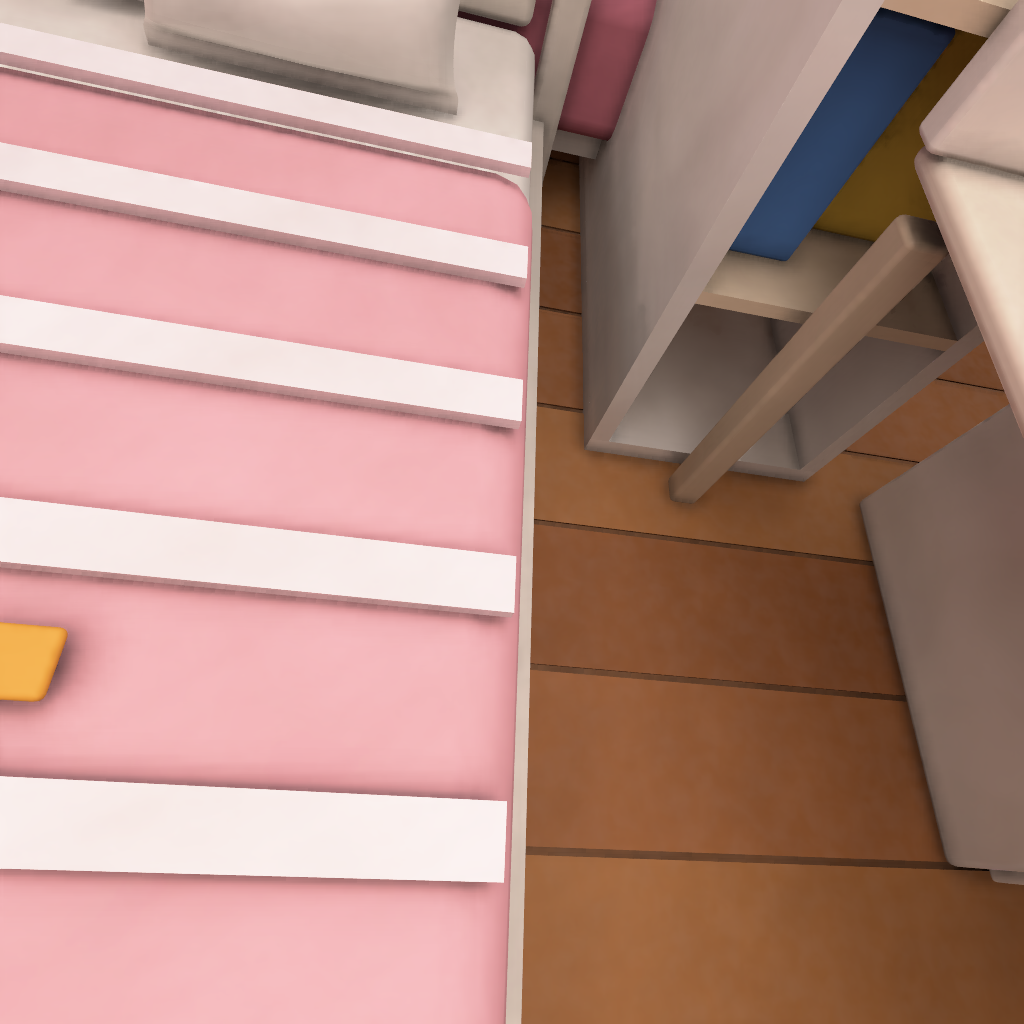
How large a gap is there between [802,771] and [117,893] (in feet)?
3.599

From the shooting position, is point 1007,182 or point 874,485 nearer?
point 1007,182

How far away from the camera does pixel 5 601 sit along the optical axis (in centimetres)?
44.8

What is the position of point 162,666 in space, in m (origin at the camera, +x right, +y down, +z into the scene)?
(-0.255, 0.113, 0.450)

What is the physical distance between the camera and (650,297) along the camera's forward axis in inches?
41.22

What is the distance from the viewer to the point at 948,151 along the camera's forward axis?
68.6 centimetres

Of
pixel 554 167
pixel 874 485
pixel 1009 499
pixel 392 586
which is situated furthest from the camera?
pixel 554 167

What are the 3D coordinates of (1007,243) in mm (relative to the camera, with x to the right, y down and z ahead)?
(517, -280, 645)

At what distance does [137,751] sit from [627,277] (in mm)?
1094

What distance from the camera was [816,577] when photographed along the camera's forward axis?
1.319 meters

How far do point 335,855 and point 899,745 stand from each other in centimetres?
118.3

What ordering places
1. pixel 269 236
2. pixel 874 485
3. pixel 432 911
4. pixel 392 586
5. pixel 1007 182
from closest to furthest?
pixel 432 911, pixel 392 586, pixel 269 236, pixel 1007 182, pixel 874 485

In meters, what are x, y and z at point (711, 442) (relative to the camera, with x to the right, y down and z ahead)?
(0.379, -0.132, 1.173)

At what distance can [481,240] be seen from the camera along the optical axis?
2.261 ft

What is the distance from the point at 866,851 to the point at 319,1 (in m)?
1.587

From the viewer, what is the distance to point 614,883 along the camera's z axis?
0.984 metres

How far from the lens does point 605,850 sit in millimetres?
1008

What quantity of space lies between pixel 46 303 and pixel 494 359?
40.5 centimetres

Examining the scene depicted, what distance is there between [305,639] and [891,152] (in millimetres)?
1084

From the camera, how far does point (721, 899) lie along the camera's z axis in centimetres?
100.5

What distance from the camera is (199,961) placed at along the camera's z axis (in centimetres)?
38.2

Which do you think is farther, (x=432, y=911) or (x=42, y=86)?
(x=42, y=86)

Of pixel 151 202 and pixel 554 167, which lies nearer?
pixel 151 202
